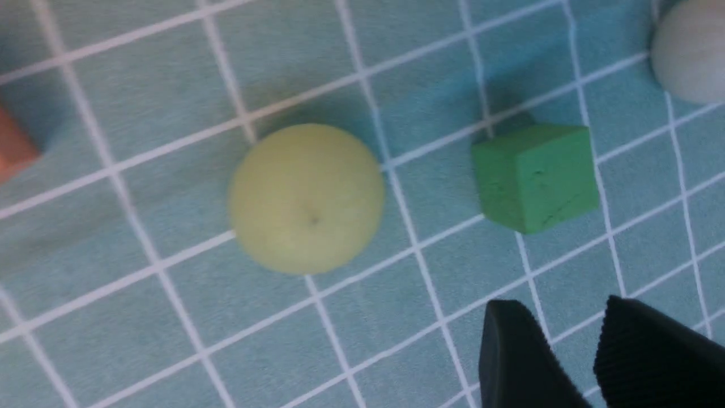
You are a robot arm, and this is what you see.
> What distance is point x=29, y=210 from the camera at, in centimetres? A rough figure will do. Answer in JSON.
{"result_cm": 18}
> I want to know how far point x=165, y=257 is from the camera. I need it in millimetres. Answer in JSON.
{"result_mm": 196}
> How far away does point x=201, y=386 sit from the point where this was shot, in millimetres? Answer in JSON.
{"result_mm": 210}
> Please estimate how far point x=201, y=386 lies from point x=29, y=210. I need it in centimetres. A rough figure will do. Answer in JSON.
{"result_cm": 9}
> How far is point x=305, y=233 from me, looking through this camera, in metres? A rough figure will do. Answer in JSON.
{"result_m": 0.19}
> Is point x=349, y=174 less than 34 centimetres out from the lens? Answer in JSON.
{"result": true}
